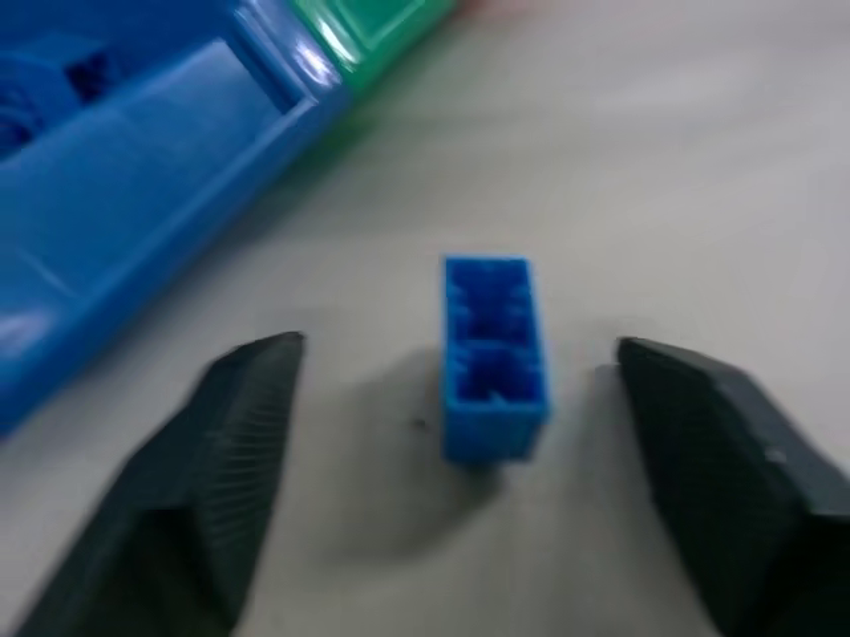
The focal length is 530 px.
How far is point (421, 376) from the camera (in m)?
0.109
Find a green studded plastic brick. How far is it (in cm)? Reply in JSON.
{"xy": [364, 33], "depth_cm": 12.9}
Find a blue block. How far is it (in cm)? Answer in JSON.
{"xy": [494, 365], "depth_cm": 8.9}
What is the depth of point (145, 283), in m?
0.090
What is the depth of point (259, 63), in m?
0.108
